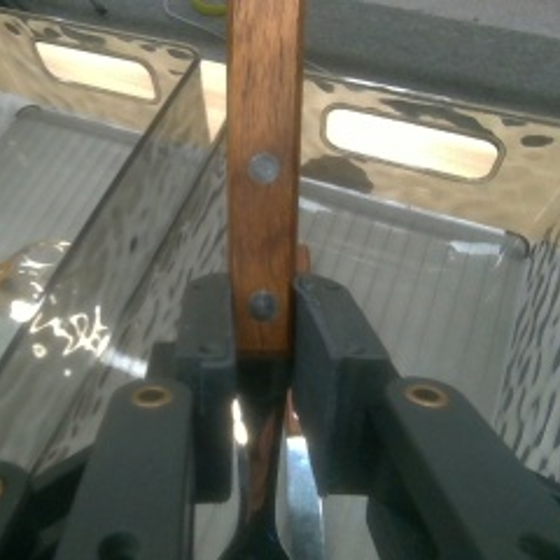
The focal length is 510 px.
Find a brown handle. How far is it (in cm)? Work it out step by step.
Pixel: (267, 313)
Edge pixels: (230, 176), (297, 177)
Size in the image = √((297 - 230)² + (177 - 176)²) = 67 px
True size ≈ 1.1 cm
Depth = focal length × true size / size in the image = 510 × 1.1 / 67 = 8.4 cm
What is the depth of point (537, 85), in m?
1.265
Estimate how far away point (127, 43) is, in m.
0.273
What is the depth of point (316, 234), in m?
0.284
